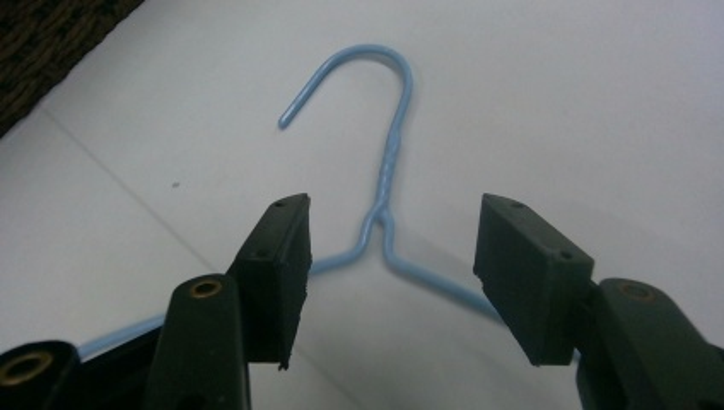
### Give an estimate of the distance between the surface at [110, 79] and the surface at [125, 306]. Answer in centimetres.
12.8 centimeters

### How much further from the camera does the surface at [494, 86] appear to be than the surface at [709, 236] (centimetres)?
3.3 centimeters

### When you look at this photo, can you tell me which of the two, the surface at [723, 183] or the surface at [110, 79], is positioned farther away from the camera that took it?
the surface at [110, 79]

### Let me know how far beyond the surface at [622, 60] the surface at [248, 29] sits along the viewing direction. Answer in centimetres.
4.3 centimeters

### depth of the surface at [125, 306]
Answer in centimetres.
16.0 centimeters

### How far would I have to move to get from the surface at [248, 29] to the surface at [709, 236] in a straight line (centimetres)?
22.1 centimeters

